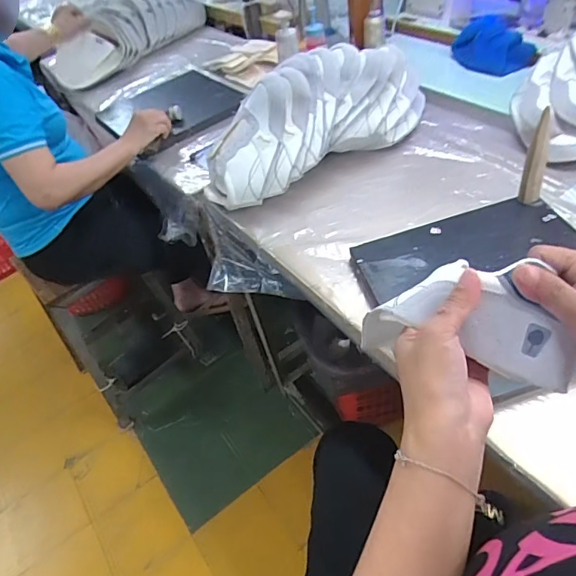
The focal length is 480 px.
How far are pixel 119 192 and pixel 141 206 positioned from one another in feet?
0.197

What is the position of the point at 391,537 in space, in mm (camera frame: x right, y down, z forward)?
(63, 152, 291)

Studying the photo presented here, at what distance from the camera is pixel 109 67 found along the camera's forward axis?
1.490 meters

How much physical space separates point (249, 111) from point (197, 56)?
74.0cm

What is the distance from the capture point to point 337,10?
141.0 centimetres

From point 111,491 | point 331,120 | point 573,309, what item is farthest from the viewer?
point 111,491

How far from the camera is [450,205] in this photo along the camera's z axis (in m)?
0.779

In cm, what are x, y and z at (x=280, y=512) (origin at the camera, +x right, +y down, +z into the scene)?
(-2.0, 55.9, 118.8)

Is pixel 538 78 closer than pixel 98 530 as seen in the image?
Yes

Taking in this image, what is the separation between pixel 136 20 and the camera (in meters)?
1.433

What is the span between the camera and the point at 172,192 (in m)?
1.006

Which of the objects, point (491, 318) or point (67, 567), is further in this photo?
point (67, 567)

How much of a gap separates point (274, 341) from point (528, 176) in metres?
0.818

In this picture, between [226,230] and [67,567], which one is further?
[67,567]

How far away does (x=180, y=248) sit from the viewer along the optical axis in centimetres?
105.5

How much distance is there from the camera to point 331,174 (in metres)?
0.885

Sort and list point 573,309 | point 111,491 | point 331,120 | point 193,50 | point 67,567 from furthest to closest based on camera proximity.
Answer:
point 193,50, point 111,491, point 67,567, point 331,120, point 573,309

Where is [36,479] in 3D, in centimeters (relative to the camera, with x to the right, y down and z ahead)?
(-71.5, 54.6, 135.6)

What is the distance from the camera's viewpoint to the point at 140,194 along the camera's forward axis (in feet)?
3.703

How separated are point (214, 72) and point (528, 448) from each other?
1.179m

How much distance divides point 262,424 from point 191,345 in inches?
12.88

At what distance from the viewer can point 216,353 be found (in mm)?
1512

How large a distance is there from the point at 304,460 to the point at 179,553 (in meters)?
0.378
